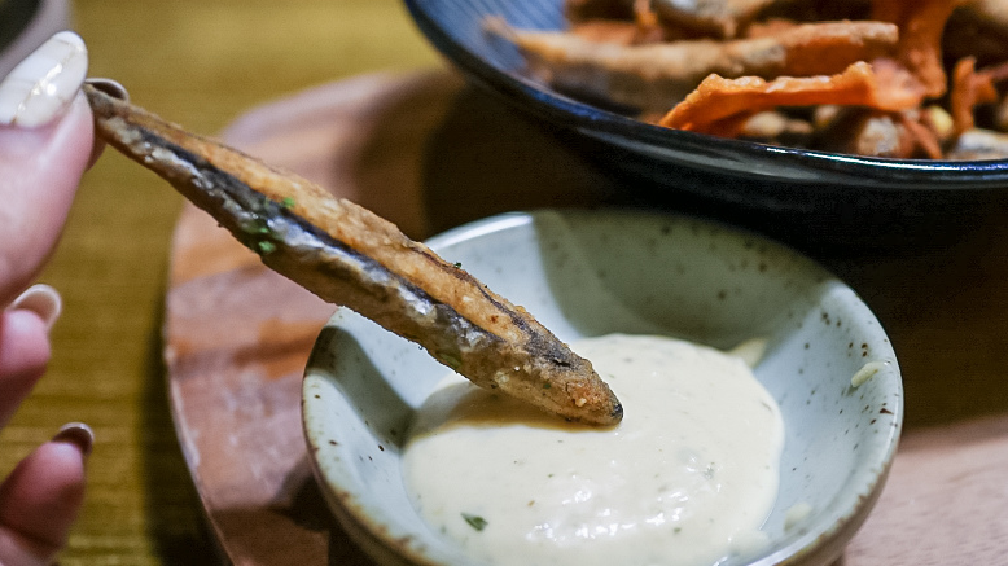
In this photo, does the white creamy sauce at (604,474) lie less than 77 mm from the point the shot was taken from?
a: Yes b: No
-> b
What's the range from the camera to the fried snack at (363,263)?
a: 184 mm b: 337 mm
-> a
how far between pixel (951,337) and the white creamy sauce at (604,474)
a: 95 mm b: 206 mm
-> a
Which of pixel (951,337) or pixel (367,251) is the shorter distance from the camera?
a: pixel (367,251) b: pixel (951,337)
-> a
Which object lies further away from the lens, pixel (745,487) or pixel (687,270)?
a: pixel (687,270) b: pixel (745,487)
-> a
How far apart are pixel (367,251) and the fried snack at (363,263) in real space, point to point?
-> 2 mm
